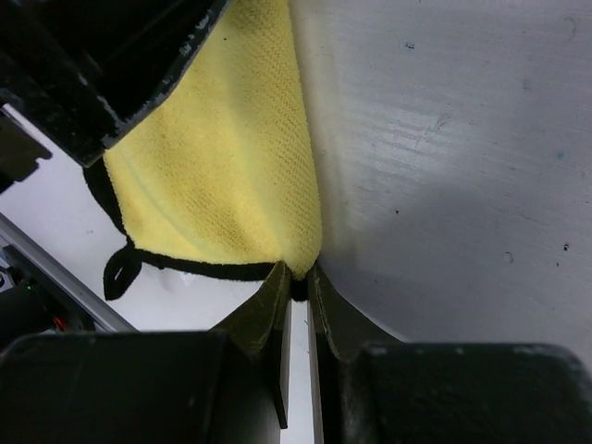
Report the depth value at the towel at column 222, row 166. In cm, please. 14.3
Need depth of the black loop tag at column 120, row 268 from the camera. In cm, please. 22.0
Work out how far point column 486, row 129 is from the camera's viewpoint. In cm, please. 9.4
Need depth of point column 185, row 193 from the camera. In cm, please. 15.6
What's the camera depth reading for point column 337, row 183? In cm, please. 12.8
